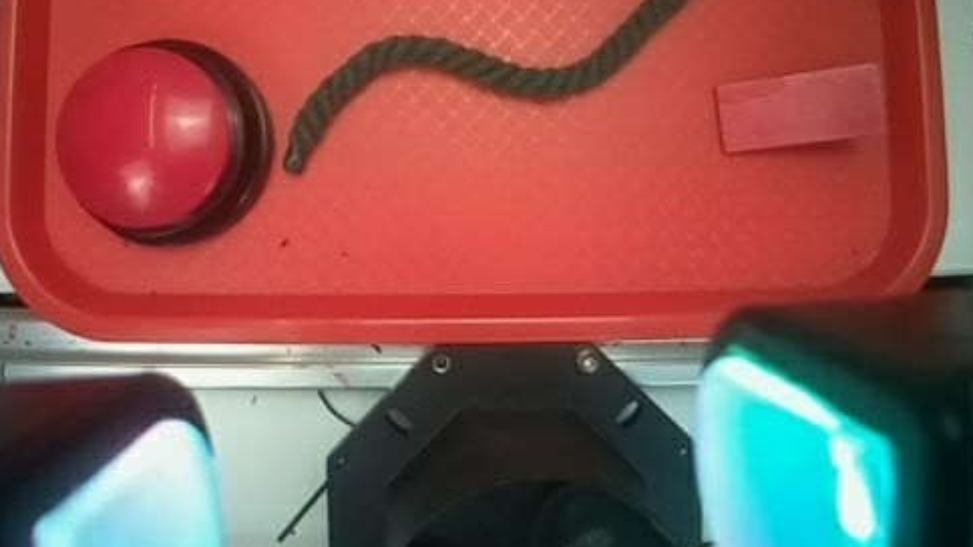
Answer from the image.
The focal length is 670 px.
Q: Suppose the red domed button at (155, 137) is centered in the frame; which way should the camera turn to center the red flat wedge instead, left or right? Answer in JSON.
A: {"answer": "right"}
Q: Rotate this picture by 180°. Which side is the red domed button at (155, 137) on relative to the red flat wedge, right or left? Answer in JSON.
A: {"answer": "right"}
